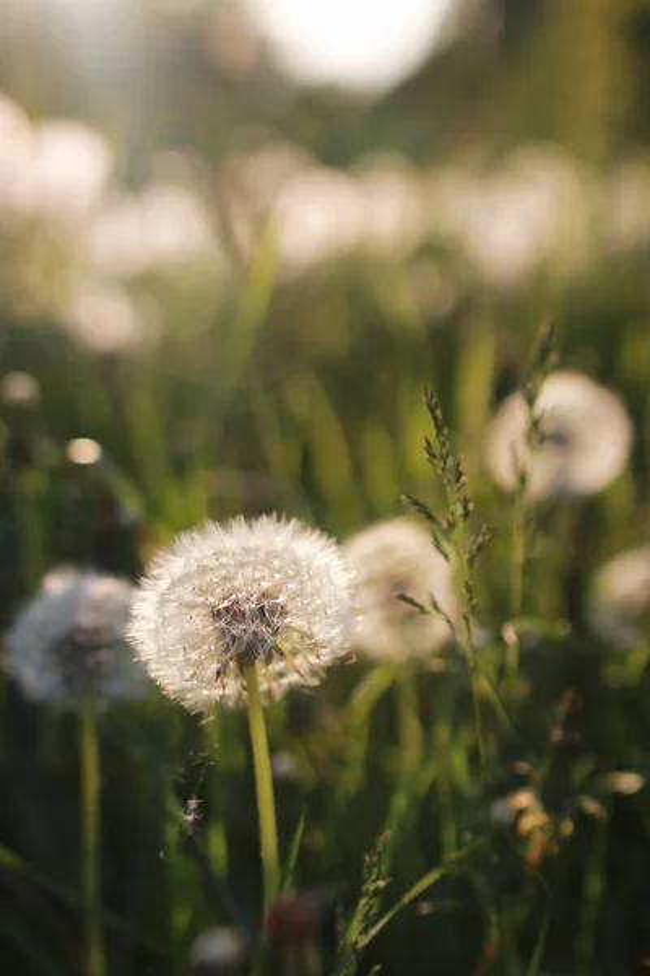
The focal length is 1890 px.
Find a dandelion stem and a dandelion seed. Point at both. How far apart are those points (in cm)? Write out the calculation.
Dandelion stem: pixel (262, 788), depth ≈ 36.9 cm
Dandelion seed: pixel (242, 610), depth ≈ 37.2 cm
Difference across the image ≈ 3.5 cm
Depth difference = 37.2 - 36.9 = 0.3 cm
Straight-line distance = √(difference across the image² + depth difference²) = √(3.5² + 0.3²) = 3.5 cm
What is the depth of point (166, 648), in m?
0.370
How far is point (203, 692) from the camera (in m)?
0.368
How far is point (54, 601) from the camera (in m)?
0.471
